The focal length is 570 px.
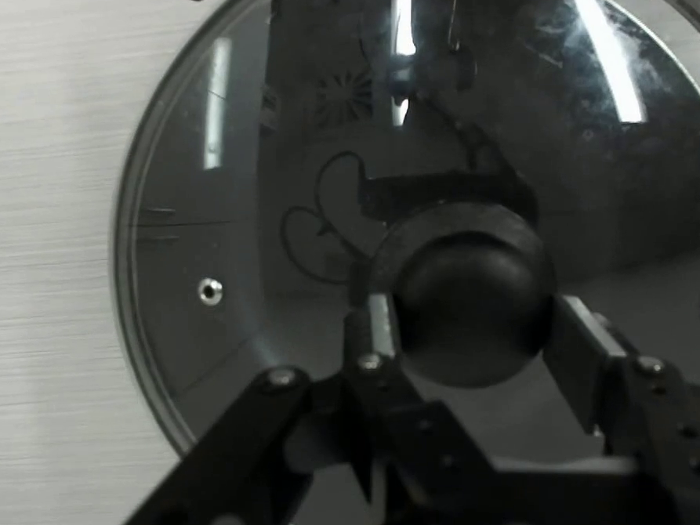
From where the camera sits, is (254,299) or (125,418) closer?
(254,299)

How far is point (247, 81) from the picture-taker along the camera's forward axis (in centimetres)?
20.4

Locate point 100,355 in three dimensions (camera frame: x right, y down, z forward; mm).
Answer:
(-153, 57, 356)

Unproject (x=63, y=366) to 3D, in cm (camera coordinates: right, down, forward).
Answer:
(-17.7, 6.4, 36.0)

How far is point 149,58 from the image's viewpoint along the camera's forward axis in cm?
33.2

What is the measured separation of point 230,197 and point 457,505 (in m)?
0.156

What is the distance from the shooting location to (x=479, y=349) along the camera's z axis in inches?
6.33

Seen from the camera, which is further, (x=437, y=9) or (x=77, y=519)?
(x=77, y=519)

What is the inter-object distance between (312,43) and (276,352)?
11.3cm

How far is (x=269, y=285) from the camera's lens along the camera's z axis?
216mm

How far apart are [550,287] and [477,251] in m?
0.025

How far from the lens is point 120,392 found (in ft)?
1.175

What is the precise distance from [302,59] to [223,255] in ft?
0.249

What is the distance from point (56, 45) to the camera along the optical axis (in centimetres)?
33.7

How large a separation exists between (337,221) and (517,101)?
7.5cm

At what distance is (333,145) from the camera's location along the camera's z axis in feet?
0.673

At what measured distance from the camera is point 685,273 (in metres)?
0.203

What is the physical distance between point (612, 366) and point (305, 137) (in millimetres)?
127

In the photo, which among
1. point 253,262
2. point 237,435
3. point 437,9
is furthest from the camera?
point 253,262

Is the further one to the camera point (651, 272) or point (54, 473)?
point (54, 473)

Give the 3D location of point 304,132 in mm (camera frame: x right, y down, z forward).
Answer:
(-16, -46, 205)

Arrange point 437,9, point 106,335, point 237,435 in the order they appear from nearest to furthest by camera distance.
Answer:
point 237,435 < point 437,9 < point 106,335

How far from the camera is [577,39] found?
0.633 ft
